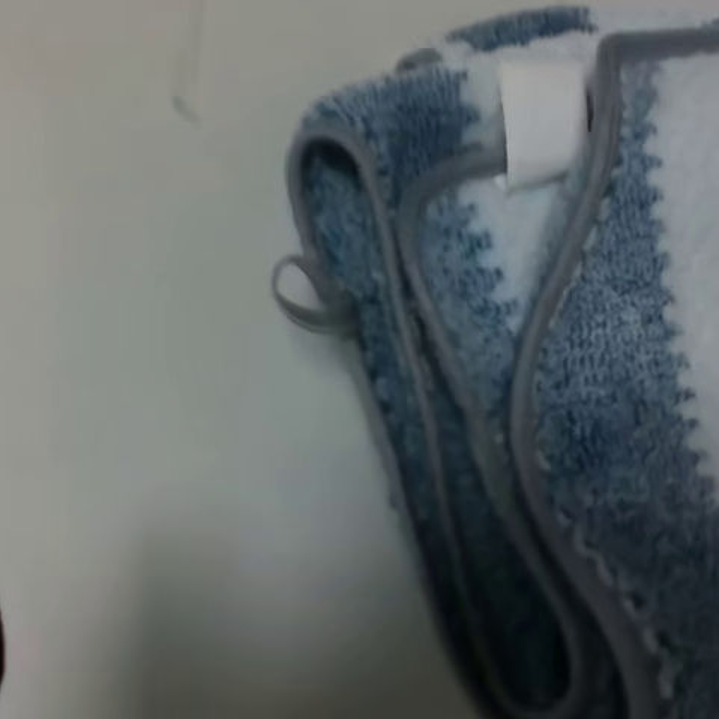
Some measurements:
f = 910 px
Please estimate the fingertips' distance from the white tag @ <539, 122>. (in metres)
The distance separating the white tag @ <539, 122> from the fingertips is 0.150 m.
